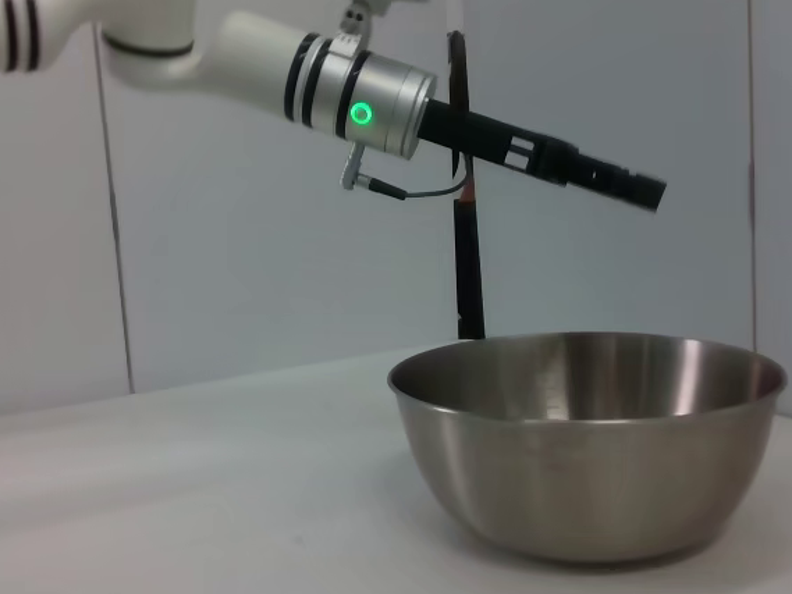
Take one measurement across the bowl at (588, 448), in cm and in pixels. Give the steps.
Physical size ~ 18.2 cm
Opposite edges: (411, 447), (764, 447)
Apparent size = 764 - 411 = 353 px
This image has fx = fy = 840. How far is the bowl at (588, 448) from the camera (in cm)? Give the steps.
Depth = focal length * physical size / apparent size = 840 * 18.2 / 353 = 43.3 cm
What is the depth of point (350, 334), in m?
0.99
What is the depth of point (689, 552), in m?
0.46
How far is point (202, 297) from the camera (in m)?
0.90
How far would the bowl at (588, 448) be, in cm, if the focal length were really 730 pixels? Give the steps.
Depth = focal length * physical size / apparent size = 730 * 18.2 / 353 = 37.6 cm
